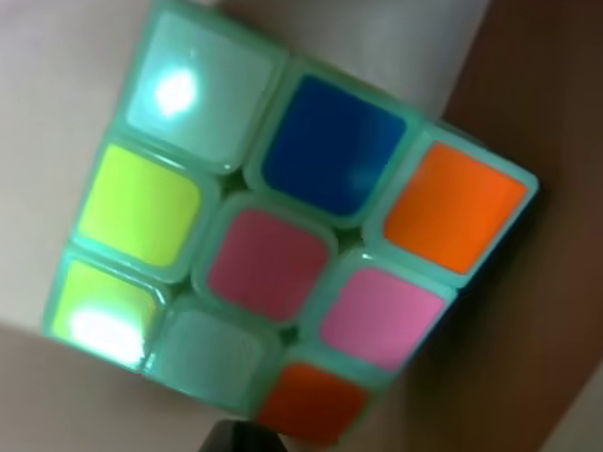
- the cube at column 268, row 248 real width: 1.8 centimeters.
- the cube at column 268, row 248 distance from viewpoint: 7.4 centimeters.
